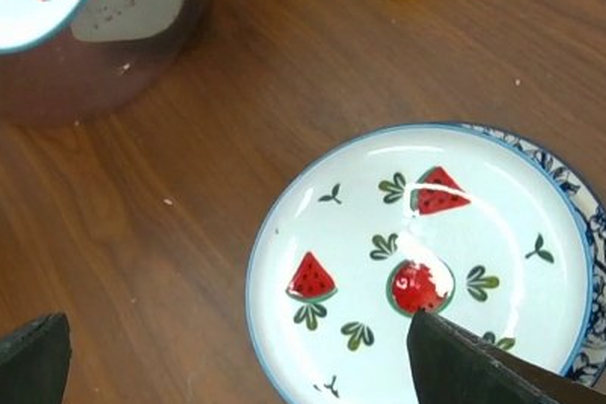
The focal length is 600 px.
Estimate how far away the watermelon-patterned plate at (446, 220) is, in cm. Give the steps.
Physical size ≈ 22.3 cm
Opposite edges: (258, 357), (597, 203)
Apparent size = √((597 − 258)² + (357 − 203)²) = 372 px
Distance = focal length × physical size / apparent size = 600 × 22.3 / 372 = 36.0 cm
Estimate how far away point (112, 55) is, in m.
0.52
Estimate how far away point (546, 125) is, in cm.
39.1
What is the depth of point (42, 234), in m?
0.56
